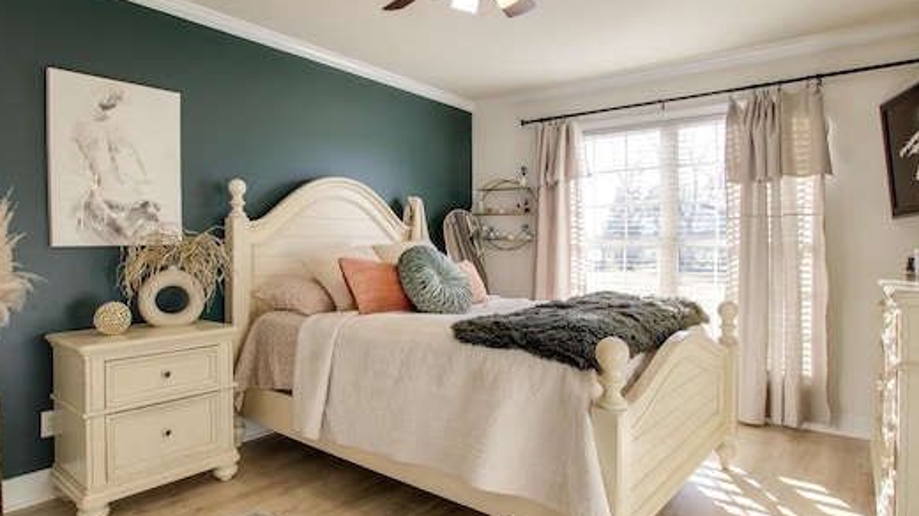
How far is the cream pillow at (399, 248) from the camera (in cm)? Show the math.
Edge pixels: (376, 255), (435, 248)
True span ≈ 37.4 cm
Span in the image = √((435 - 376)² + (255 - 248)²) = 59 px
Focal length ≈ 540 px
Depth = focal length × true span / span in the image = 540 × 37.4 / 59 = 342.3 cm
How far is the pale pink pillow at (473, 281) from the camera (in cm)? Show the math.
Edge pixels: (464, 260), (483, 302)
True span ≈ 29.7 cm
Span in the image = √((483 - 464)² + (302 - 260)²) = 46 px
Depth = focal length × true span / span in the image = 540 × 29.7 / 46 = 348.7 cm
